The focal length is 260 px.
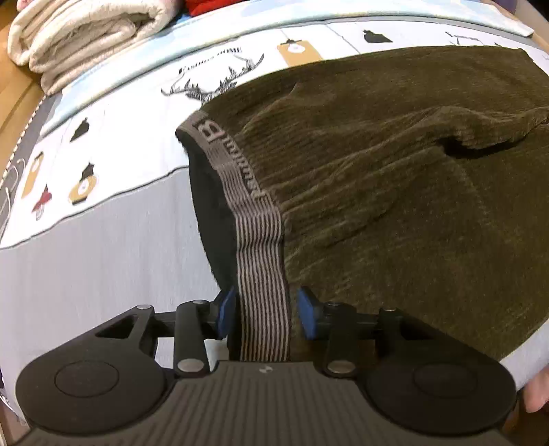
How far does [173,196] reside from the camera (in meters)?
0.274

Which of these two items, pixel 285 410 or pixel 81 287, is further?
pixel 81 287

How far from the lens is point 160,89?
1.248ft

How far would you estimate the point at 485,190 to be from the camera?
0.184 m

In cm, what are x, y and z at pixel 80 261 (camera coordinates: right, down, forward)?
(-24.3, 4.2, 26.4)

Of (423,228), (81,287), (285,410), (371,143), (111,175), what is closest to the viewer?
(285,410)

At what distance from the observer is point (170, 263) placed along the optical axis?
0.241 meters

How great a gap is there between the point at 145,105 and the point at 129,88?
120 millimetres

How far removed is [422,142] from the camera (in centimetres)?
20.1

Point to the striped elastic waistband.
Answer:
[262,268]

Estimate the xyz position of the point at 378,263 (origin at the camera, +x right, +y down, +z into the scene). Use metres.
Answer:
(0.079, 0.025, 0.169)

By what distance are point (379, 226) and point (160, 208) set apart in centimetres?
22.5

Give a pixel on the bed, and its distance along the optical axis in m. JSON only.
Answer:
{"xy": [102, 274], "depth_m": 0.250}

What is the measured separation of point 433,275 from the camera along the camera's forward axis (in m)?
0.159

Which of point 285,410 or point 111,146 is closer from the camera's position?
point 285,410

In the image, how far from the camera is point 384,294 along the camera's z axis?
15.9cm

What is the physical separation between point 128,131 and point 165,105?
0.073 m

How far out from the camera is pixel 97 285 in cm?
24.6

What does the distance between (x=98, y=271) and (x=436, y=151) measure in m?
0.390
